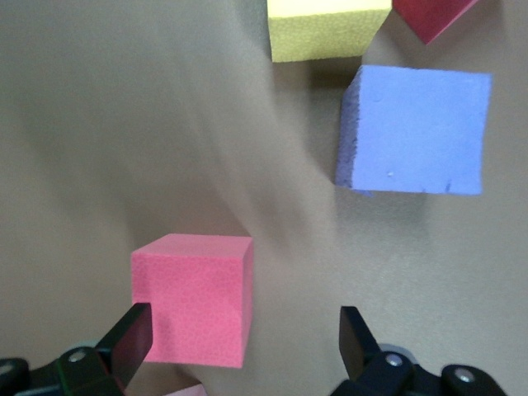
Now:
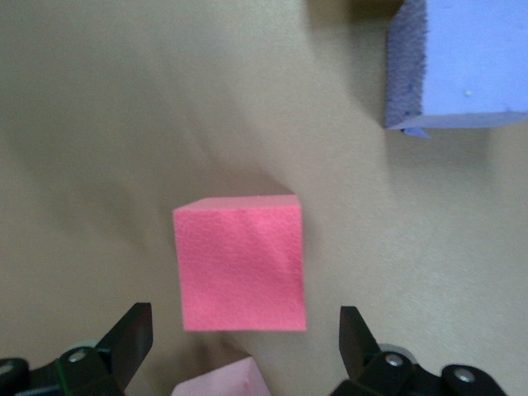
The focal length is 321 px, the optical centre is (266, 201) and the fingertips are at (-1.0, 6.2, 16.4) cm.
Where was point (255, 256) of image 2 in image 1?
[201, 299]
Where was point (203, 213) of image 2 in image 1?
[157, 257]
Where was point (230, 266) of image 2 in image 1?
[178, 306]
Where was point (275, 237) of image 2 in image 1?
[219, 283]
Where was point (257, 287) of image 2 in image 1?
[201, 327]
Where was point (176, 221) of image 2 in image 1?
[133, 262]
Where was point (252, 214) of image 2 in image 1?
[200, 262]
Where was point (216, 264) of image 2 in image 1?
[166, 303]
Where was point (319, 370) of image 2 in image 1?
out of view
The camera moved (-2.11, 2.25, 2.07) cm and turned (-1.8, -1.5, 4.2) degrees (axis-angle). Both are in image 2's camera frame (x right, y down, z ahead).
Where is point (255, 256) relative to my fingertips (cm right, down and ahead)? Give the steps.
In image 1: (201, 299)
Lens distortion: small
With the camera's turn undone = (201, 299) rotated by (1.8, 1.5, -4.2) degrees = (217, 292)
Shift in x = 217 − 255 = -38 px
Pixels from centre = 217 − 266 = -49 px
Depth = (focal length × move right − pixels from centre × move ahead) ÷ shift = (321 × (-2.11) − (-49) × 2.07) ÷ (-38) = (-677.31 − (-101.43)) ÷ (-38) = -575.88 ÷ (-38) = 15.2 cm
Right of the camera = (x − centre x) × depth ÷ focal length = (255 − 266) × 15.2 ÷ 321 = -0.5 cm
Down from the camera = (y − centre y) × depth ÷ focal length = (256 − 201) × 15.2 ÷ 321 = 2.6 cm
From the fingertips = (right, down, depth) − fingertips = (-0.5, 2.6, 15.2) − (-1.0, 6.2, 16.4) = (0.5, -3.6, -1.2) cm
Would the fingertips close on that exact spot? no
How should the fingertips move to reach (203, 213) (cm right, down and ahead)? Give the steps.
In image 1: (157, 257)
Lens distortion: small
With the camera's turn undone = (157, 257) rotated by (1.8, 1.5, -4.2) degrees = (171, 254)
Shift in y = 254 − 213 = 41 px
Pixels from centre = 254 − 201 = 53 px
Depth = (focal length × move down − pixels from centre × move ahead) ÷ shift = (321 × 2.25 − 53 × 2.07) ÷ 41 = (722.25 − 109.71) ÷ 41 = 612.54 ÷ 41 = 14.9 cm
Right of the camera = (x − centre x) × depth ÷ focal length = (203 − 266) × 14.9 ÷ 321 = -2.9 cm
Down from the camera = (y − centre y) × depth ÷ focal length = (213 − 201) × 14.9 ÷ 321 = 0.6 cm
From the fingertips = (right, down, depth) − fingertips = (-2.9, 0.6, 14.9) − (-1.0, 6.2, 16.4) = (-1.9, -5.6, -1.5) cm
Would the fingertips close on that exact spot? no
